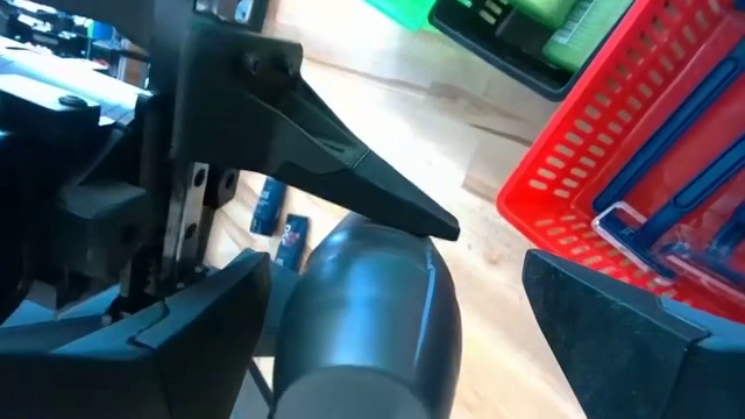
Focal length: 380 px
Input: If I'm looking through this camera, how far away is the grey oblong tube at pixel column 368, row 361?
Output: Estimated at 2.5 inches.
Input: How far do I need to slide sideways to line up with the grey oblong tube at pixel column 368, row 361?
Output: Approximately 0.4 inches left.
